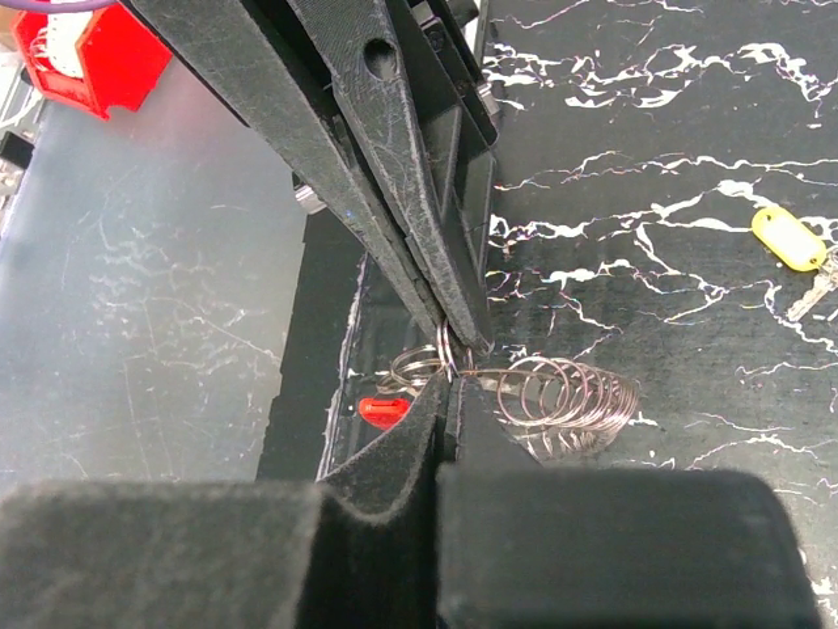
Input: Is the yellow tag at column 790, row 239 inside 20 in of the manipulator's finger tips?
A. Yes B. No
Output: A. Yes
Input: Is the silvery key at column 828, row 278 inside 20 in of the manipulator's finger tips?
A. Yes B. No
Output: A. Yes
